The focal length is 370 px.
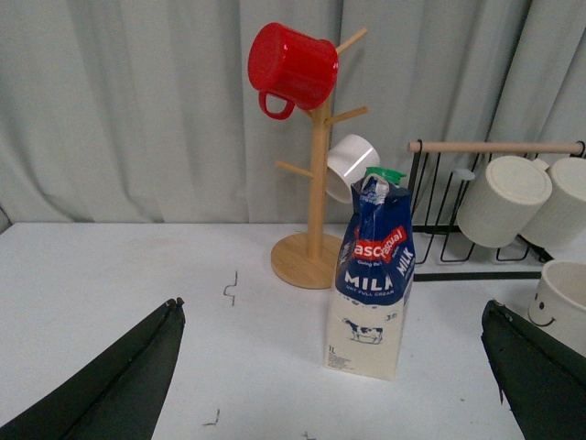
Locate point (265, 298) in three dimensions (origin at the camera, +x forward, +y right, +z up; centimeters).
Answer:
(47.5, -3.5, -9.4)

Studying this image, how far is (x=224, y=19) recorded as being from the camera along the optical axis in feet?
1.449

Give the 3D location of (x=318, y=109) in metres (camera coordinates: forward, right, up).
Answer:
(0.411, 0.029, 0.131)

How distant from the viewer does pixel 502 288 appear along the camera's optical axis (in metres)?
0.499

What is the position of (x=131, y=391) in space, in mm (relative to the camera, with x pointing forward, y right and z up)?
(74, -33, -34)

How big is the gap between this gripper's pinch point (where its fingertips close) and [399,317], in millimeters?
253

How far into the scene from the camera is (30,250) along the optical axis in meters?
0.553

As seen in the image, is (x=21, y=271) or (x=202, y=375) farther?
(x=21, y=271)

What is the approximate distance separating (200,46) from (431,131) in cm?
34.1

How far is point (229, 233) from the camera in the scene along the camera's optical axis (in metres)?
0.599

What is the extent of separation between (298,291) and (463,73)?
36.1 centimetres

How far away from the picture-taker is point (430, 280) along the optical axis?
509 mm

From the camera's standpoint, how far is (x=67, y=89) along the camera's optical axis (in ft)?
1.536

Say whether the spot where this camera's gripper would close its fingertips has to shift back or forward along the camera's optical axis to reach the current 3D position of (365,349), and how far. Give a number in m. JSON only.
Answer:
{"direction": "forward", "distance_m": 0.252}

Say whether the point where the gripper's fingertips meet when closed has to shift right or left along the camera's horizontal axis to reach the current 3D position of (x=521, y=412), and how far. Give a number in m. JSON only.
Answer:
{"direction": "right", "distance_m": 0.045}

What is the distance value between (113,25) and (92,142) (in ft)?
0.525

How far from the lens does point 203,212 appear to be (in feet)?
1.998

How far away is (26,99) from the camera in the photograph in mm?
486

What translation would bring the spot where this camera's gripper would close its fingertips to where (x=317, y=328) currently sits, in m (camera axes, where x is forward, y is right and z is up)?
(0.331, 0.020, -0.100)

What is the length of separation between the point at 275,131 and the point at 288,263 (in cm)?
18.5

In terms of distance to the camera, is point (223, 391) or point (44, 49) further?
point (44, 49)

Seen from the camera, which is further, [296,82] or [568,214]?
[568,214]

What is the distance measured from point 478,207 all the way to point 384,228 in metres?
0.221

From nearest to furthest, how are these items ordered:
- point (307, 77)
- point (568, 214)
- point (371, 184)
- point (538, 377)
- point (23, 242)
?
1. point (538, 377)
2. point (371, 184)
3. point (307, 77)
4. point (568, 214)
5. point (23, 242)

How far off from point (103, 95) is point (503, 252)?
615 mm

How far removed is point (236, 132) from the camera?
0.524 metres

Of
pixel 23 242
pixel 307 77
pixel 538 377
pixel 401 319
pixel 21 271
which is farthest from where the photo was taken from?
pixel 23 242
